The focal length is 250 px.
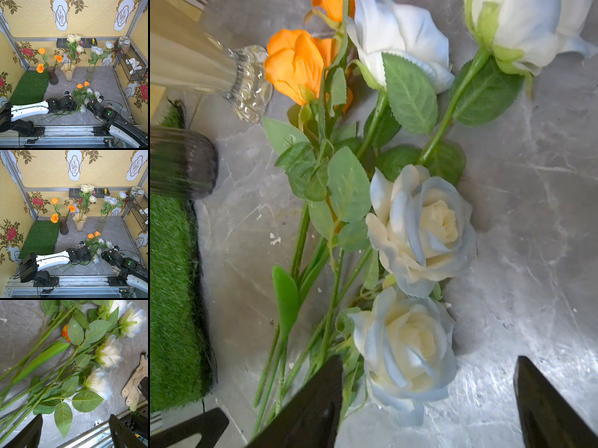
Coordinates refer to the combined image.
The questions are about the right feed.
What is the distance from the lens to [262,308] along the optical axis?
368 millimetres

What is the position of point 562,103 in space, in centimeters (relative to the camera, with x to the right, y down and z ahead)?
(12.2, -7.3, 14.2)

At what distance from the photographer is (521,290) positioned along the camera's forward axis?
0.512 ft

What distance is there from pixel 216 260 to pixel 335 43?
14.21 inches

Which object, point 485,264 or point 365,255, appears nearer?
point 485,264

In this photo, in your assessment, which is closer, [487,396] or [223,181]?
[487,396]

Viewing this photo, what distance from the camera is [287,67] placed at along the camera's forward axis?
0.837 ft

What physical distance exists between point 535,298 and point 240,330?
0.396 m

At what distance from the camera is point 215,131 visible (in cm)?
46.4

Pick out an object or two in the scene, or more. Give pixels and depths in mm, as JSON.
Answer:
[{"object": "pale blue-white rose", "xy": [407, 349], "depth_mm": 150}]

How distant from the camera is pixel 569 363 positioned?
136 millimetres

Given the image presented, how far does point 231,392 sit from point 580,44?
1.767ft

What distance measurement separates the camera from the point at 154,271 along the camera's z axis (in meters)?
0.582

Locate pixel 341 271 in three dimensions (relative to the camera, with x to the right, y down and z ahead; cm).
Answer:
(-3.0, 4.5, 26.4)

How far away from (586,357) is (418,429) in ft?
0.483

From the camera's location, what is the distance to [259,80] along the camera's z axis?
1.150 ft

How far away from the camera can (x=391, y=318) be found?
0.532ft

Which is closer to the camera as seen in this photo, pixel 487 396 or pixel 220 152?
pixel 487 396
